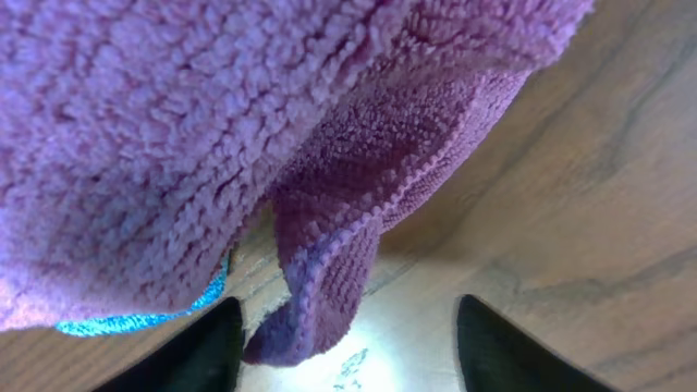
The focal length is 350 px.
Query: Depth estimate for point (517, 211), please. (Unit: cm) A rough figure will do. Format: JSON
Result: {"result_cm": 12}
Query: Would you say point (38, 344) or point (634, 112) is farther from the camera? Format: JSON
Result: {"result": "point (38, 344)"}
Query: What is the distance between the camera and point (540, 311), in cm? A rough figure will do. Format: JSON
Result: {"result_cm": 12}
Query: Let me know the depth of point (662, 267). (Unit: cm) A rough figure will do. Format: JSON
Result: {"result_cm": 12}
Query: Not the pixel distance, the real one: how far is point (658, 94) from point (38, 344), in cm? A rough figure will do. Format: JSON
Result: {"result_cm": 24}
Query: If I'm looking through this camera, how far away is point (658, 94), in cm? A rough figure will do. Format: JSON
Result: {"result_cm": 11}
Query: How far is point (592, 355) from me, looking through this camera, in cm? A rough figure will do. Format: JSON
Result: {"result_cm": 12}
